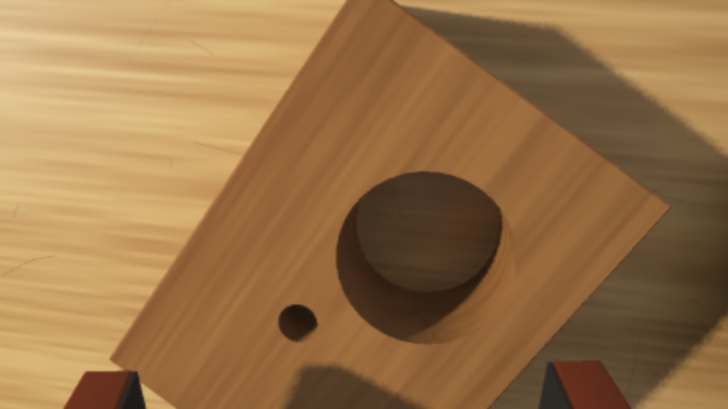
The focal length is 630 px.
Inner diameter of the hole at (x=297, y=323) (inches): 0.3 inches
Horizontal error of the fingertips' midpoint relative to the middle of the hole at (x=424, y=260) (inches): 1.0 inches
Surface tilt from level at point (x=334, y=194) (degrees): 0 deg
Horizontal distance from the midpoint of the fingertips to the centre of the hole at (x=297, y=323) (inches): 0.6 inches
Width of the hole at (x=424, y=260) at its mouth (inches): 1.5 inches
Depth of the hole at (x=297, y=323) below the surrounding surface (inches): 0.6 inches
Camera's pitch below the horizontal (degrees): 78 deg
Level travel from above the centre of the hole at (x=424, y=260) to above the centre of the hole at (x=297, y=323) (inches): 1.2 inches
